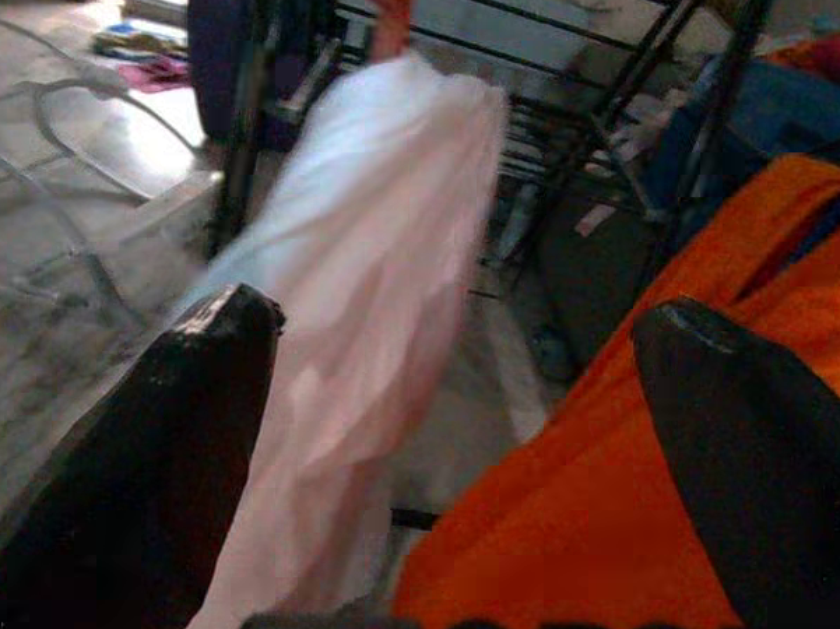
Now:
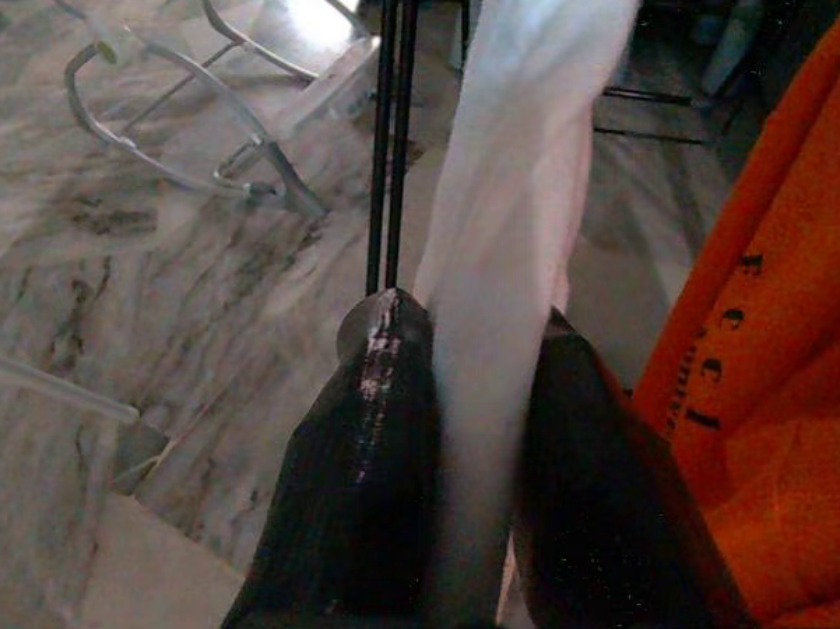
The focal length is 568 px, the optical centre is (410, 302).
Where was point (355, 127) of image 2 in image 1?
[186, 250]
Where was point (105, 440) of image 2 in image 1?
out of view
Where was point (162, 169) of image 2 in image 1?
out of view
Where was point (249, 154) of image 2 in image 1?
[63, 263]
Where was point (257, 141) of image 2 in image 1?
[74, 252]
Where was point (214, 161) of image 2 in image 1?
[18, 266]
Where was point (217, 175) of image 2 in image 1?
[19, 281]
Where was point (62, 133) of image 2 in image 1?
out of view
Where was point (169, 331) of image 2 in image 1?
out of view
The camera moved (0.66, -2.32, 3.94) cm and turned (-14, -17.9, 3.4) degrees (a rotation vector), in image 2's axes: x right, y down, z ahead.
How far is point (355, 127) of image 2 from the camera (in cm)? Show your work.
Match in image 1: (186, 250)
Lens distortion: small
Without the rotation = (186, 250) rotated by (14, 17.9, -3.4) degrees = (362, 120)
Shift in x = 362 - 355 = 7 px, too small to triangulate
Depth by eye ≈ 114.9 cm
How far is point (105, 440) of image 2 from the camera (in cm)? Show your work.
Match in image 1: out of view, so can't triangulate
Depth by eye ≈ 80.2 cm
